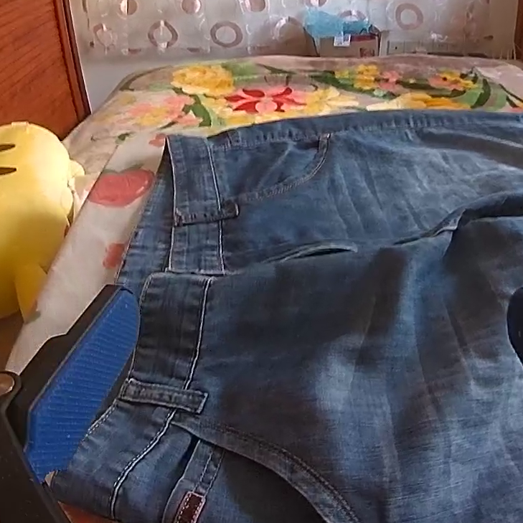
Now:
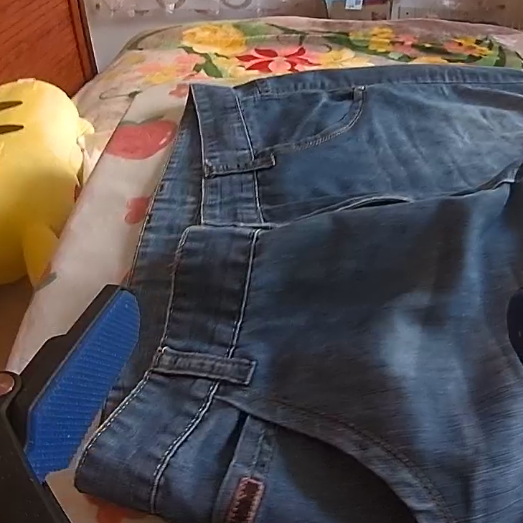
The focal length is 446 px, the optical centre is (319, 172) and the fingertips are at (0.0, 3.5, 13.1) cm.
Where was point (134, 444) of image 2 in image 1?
[100, 460]
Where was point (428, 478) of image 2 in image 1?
[346, 500]
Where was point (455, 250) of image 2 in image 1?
[391, 295]
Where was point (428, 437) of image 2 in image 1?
[349, 465]
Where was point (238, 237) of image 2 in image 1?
[193, 284]
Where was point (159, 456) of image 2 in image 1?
[120, 470]
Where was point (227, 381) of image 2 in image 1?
[182, 409]
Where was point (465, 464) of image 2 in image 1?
[382, 490]
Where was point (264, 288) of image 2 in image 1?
[216, 329]
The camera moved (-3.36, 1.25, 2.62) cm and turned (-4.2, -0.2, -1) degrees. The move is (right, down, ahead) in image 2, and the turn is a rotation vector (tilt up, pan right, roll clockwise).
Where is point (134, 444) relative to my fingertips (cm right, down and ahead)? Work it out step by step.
Match in image 1: (100, 460)
Lens distortion: too large to triangulate
Depth by eye ≈ 16.7 cm
Right of the camera ≈ -8.7 cm
Down from the camera ≈ 12.8 cm
From the fingertips = (right, down, depth) − fingertips = (-8.7, 12.8, 16.7) − (0.0, 3.5, 13.1) = (-8.7, 9.3, 3.6) cm
Between the fingers? no
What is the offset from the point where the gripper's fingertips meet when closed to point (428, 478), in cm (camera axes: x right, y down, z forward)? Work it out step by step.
Match in image 1: (346, 500)
Lens distortion: too large to triangulate
Depth by eye ≈ 14.4 cm
Right of the camera ≈ 4.4 cm
Down from the camera ≈ 12.3 cm
From the fingertips = (right, down, depth) − fingertips = (4.4, 12.3, 14.4) − (0.0, 3.5, 13.1) = (4.4, 8.8, 1.3) cm
Between the fingers? no
